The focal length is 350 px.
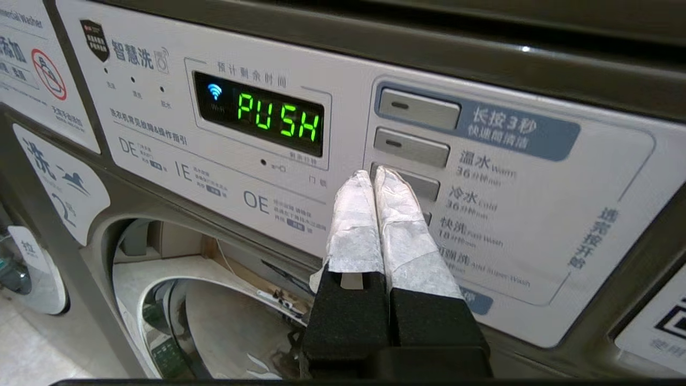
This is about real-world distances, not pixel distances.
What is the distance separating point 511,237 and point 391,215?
0.200ft

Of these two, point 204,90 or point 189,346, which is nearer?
point 204,90

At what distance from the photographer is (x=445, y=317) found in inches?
2.87

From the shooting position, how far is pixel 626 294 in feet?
0.430

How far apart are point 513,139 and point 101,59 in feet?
0.712

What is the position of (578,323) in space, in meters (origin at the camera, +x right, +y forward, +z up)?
(0.100, 0.146, -0.055)

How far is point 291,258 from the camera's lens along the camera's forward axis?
0.211m

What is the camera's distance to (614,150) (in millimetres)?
104

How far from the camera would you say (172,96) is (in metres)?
0.179

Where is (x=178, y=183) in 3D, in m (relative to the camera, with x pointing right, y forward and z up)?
(-0.106, 0.221, 0.007)

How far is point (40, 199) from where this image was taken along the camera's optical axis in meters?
0.492

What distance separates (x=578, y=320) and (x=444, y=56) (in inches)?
4.87

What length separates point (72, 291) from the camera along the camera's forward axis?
25.00 inches

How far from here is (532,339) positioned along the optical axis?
159 mm

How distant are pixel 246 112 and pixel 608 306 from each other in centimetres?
17.4

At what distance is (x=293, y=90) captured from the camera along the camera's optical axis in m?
0.142

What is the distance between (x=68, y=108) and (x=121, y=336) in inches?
25.35

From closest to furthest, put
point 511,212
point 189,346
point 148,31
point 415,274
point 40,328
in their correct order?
point 415,274, point 511,212, point 148,31, point 189,346, point 40,328

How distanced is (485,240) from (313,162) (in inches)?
3.19

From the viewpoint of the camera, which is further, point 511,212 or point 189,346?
point 189,346

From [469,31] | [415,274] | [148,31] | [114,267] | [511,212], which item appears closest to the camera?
[415,274]

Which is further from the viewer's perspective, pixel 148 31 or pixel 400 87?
pixel 148 31

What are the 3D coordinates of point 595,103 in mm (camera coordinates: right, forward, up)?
(74, 101, 27)
